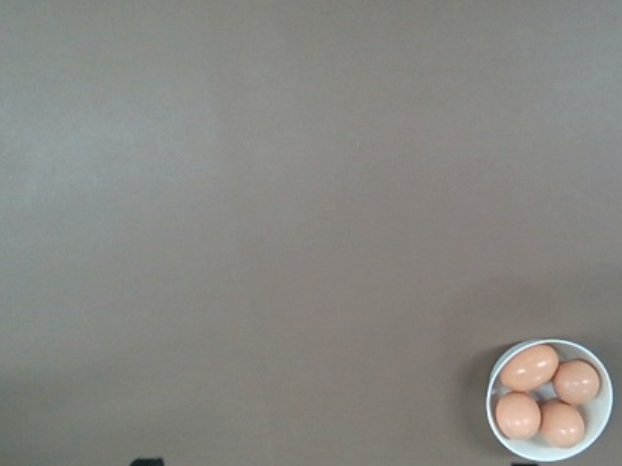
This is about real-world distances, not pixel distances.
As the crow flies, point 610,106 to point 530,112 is 76 millimeters.
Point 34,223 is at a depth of 594 millimeters.
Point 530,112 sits 535 millimeters from the camera.
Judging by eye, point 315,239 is 567 millimeters from the camera.
